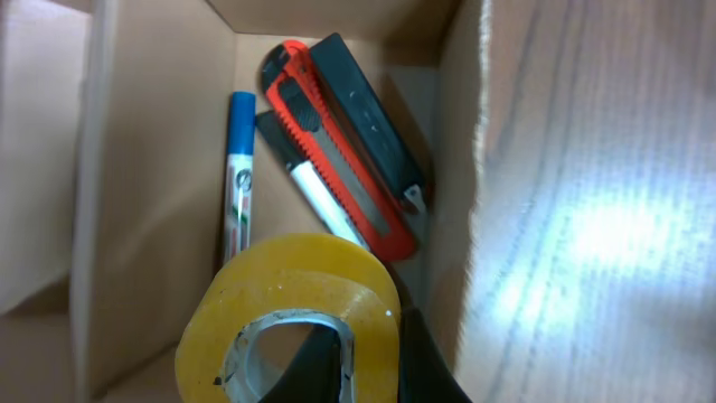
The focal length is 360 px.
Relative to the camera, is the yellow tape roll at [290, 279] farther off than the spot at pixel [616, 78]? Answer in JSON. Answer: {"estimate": false}
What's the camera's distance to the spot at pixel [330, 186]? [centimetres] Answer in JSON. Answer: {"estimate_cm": 22.2}
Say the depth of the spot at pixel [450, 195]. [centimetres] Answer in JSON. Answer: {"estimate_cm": 17.3}
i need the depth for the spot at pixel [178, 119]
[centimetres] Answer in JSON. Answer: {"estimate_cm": 18.1}
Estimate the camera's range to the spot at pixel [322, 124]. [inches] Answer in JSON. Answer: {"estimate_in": 8.7}
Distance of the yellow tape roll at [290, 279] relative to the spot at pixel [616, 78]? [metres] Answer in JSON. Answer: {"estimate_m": 0.242}
